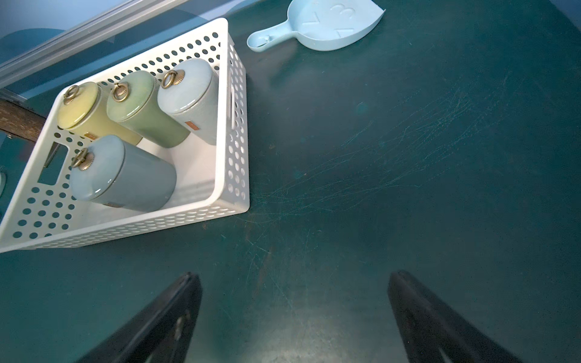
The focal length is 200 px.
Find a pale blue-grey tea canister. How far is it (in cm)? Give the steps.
Position in the image: (119, 177)
Edge pixels: (116, 207), (130, 144)
Size in pixels = √((130 − 116)² + (207 − 144)²) = 65 px
Real size ≈ 7.9 cm
Depth = focal length × real size / size in pixels = 200 × 7.9 / 65 = 24.3 cm
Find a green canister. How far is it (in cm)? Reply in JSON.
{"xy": [134, 110], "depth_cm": 27.6}
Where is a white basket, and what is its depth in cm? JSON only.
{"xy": [218, 169], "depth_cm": 20.8}
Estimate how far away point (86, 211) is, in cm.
35.3
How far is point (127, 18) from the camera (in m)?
0.428
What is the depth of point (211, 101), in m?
0.260
